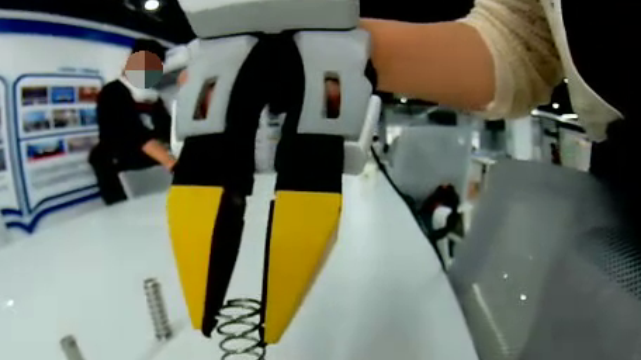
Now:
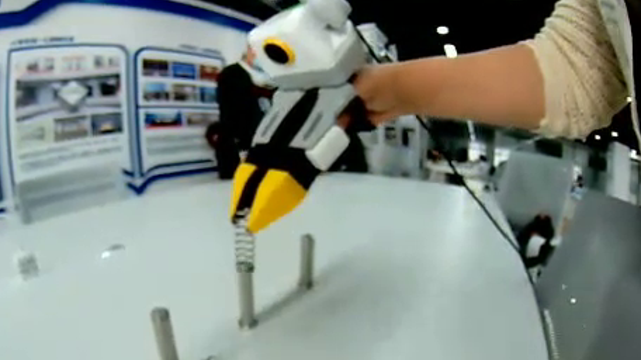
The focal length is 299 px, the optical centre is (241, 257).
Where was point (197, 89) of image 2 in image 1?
[77, 112]
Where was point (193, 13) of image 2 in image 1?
[71, 32]
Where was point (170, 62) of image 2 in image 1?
[49, 88]
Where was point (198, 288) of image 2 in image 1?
[53, 356]
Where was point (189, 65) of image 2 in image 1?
[67, 88]
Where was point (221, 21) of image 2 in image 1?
[99, 38]
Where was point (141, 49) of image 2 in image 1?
[20, 78]
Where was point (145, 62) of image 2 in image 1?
[24, 91]
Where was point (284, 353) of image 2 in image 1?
out of view
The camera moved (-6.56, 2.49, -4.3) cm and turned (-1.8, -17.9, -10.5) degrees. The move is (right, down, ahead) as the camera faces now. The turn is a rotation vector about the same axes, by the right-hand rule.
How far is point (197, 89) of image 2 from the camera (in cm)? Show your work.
Match in image 1: (77, 112)
Lens distortion: too large to triangulate
Depth by eye ≈ 233.7 cm
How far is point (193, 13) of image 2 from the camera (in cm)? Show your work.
Match in image 1: (71, 32)
Lens distortion: too large to triangulate
Depth by eye ≈ 203.4 cm
